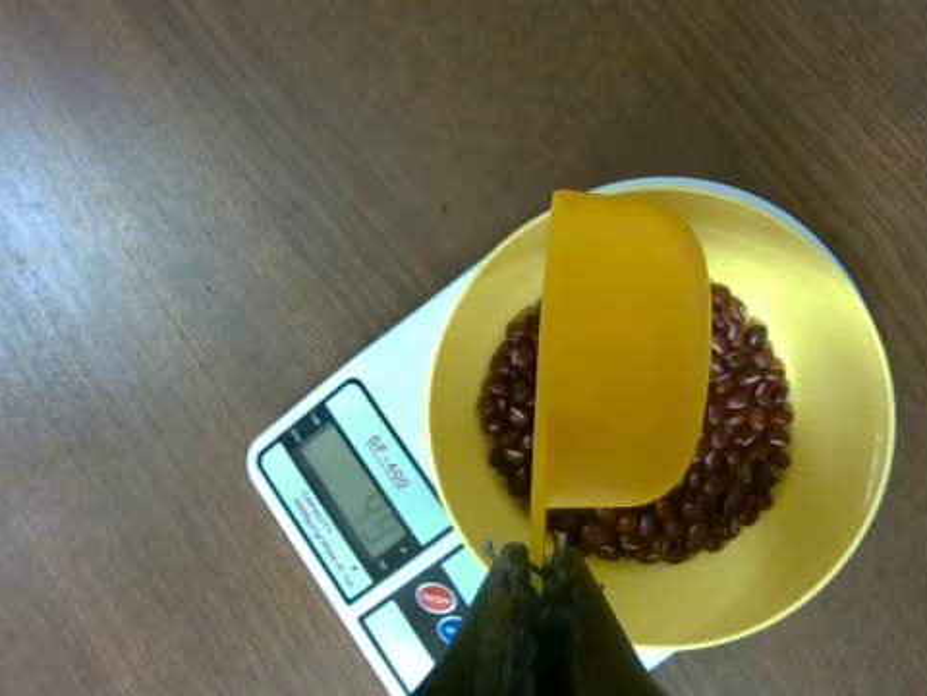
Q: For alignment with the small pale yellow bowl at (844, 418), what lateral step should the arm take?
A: Right by 8.0 centimeters
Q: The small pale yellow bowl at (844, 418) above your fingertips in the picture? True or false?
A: True
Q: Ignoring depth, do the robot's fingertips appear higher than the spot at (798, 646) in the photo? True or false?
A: True
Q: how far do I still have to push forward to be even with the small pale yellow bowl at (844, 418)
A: 7.4 centimeters
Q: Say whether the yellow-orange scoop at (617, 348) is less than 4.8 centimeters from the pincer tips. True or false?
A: True
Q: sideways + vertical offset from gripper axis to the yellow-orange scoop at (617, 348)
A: Right by 1.1 centimeters; up by 2.8 centimeters
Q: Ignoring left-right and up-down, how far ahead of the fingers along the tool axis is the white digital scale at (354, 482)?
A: 12.0 centimeters
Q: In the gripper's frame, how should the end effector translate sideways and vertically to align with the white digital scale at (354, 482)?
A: Left by 7.4 centimeters; down by 7.3 centimeters
